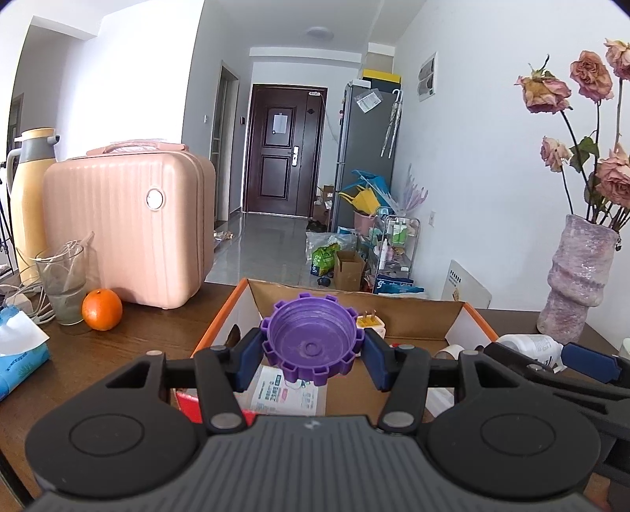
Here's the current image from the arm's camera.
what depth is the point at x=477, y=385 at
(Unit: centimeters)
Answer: 7.1 cm
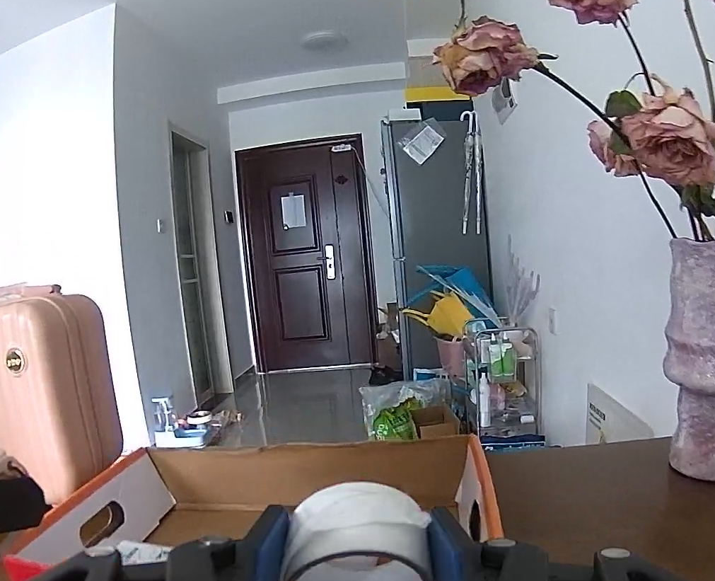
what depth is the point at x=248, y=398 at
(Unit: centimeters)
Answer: 409.0 cm
